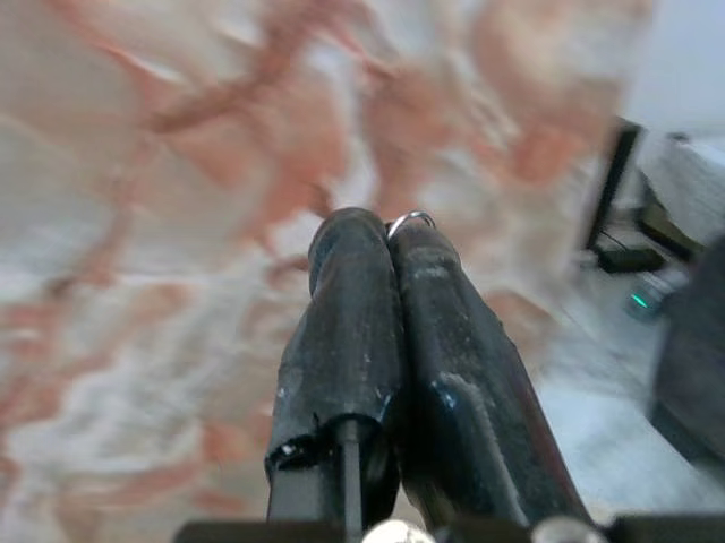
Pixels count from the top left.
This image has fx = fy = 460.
How far does the point at (32, 450) sit from the point at (569, 121) in mm?

321 mm

How far does the point at (219, 246) sit from the point at (474, 39) in mm?

143 mm

How far does the point at (680, 488) sit from the point at (108, 115) in mm?

1152 mm

camera-to-point at (680, 488) minus camera-to-point at (219, 246) in mm?

679 mm

What distance is the point at (108, 115) from the camera at in mm?

166 mm

Quick one: the point at (444, 328) or the point at (569, 121), which is farther out from the camera?

the point at (569, 121)

Quick one: how much further out is the point at (32, 450) than the point at (474, 39) in mm?

39 mm

